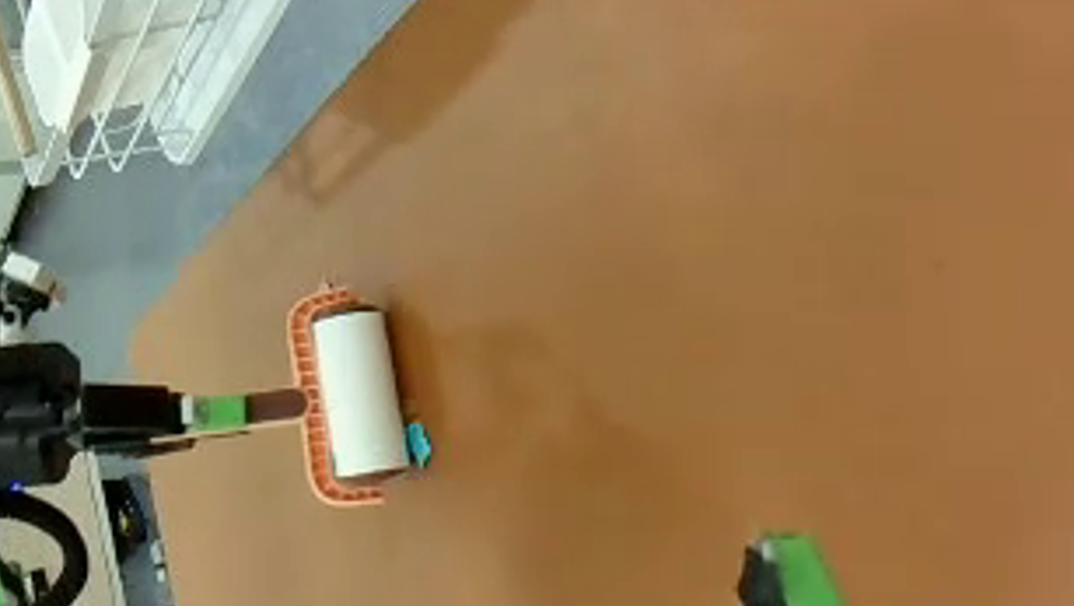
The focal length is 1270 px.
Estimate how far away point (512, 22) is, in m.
0.690
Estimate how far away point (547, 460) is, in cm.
68.3
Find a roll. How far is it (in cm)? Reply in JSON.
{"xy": [351, 341], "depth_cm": 79.7}
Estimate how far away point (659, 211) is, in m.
0.588
